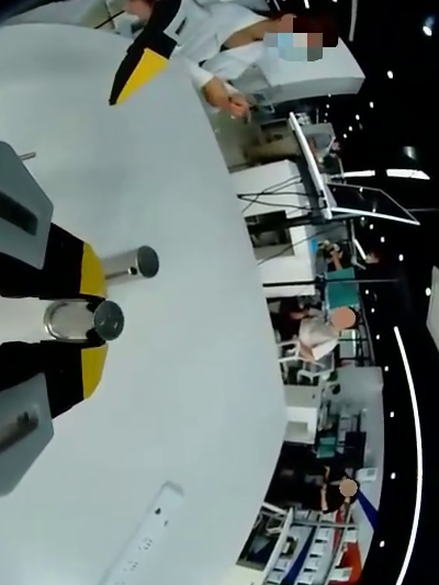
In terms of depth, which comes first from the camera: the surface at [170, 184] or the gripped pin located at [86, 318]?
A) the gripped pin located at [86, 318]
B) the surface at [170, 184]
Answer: A
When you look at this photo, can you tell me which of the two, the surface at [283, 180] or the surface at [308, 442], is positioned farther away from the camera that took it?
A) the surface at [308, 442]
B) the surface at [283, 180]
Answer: A
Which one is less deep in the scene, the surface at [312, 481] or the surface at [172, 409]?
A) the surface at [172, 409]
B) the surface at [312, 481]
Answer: A
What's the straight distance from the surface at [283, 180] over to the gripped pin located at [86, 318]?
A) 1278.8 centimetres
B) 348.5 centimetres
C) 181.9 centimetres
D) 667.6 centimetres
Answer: C
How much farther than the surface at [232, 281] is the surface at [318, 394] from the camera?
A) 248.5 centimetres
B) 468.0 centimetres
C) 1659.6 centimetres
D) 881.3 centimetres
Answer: A
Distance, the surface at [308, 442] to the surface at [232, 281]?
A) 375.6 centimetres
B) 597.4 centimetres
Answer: A
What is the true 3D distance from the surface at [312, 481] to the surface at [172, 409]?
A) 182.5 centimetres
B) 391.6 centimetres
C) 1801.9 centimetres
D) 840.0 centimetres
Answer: B
